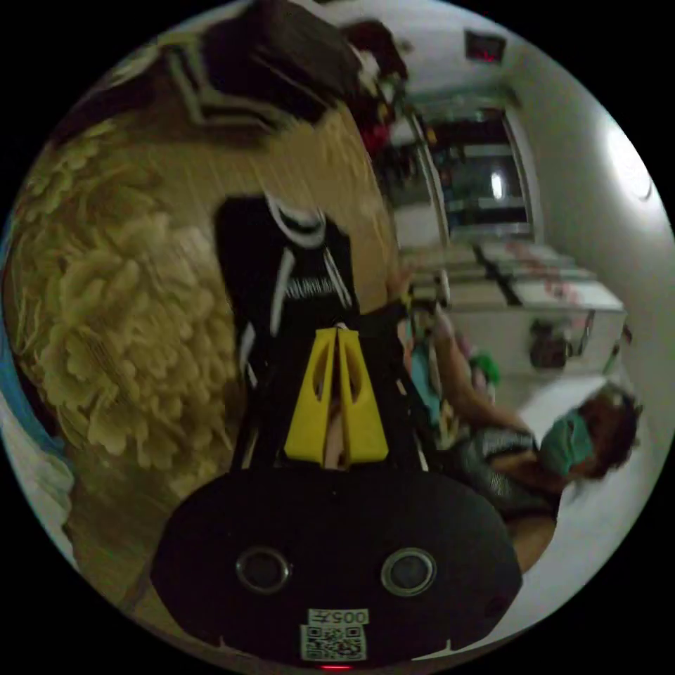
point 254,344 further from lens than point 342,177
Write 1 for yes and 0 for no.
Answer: 0
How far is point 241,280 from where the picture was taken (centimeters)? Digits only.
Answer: 31.4
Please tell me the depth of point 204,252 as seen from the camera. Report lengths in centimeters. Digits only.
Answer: 25.6
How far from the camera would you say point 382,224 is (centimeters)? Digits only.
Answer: 107.9
